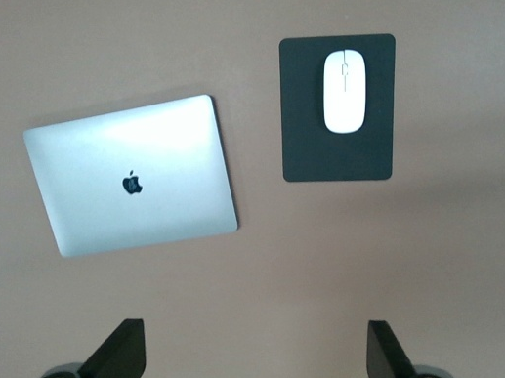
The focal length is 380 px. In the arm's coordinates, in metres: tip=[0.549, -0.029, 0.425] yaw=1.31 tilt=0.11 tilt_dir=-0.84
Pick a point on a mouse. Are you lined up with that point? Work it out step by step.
Mouse: at (345, 65)
Going straight down, the gripper lands at: (289, 187)
Error right in the image ≈ 0.080 m
Error up in the image ≈ 0.173 m
Image right, in the arm's axes = (cos(yaw), sin(yaw)) = (cos(1.31), sin(1.31)) = (0.258, 0.966)
Image up, in the arm's axes = (-sin(yaw), cos(yaw)) = (-0.966, 0.258)
Move = error right × image right + error up × image up = 0.080 × (0.258, 0.966) + 0.173 × (-0.966, 0.258) = (-0.146, 0.122) m
Target = tip + move = (0.549, -0.029) + (-0.146, 0.122) = (0.403, 0.093) m
Length of the move = √((-0.146)² + 0.122²) = 0.190 m
Lined up (within 0.02 m)? 0.190 ≥ 0.02, so no
